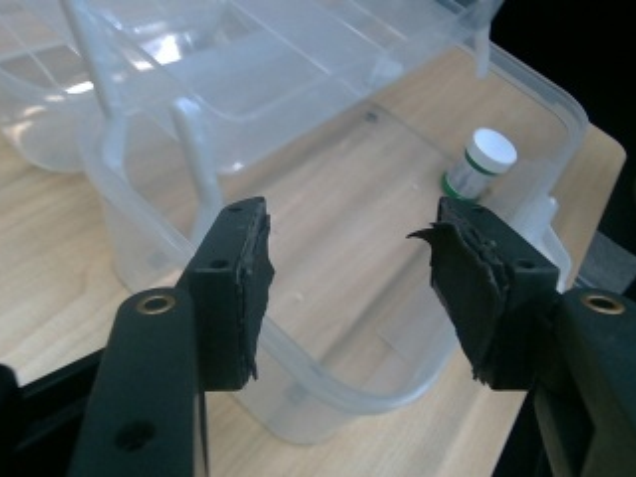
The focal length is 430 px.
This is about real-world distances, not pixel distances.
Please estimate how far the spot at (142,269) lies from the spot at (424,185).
25.2 centimetres or so.
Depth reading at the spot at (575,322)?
About 6.7 centimetres from the camera.
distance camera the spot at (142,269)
About 23.5 centimetres from the camera.
